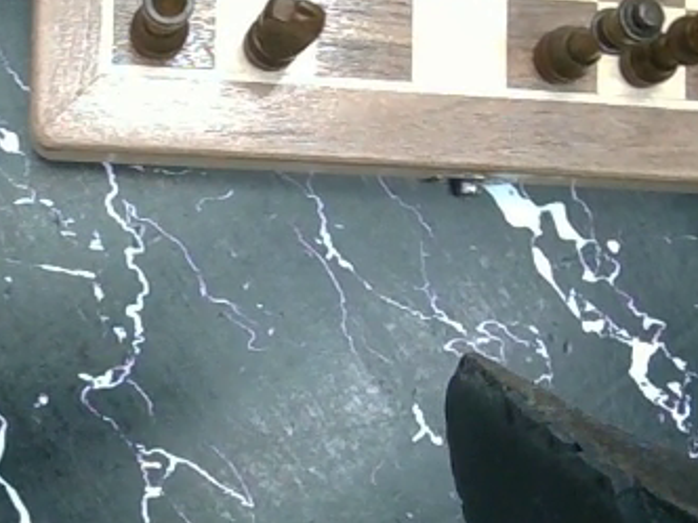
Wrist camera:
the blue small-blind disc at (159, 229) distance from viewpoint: Not visible
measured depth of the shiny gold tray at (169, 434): No shiny gold tray visible
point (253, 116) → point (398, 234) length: 6.7 cm
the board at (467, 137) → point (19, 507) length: 18.0 cm
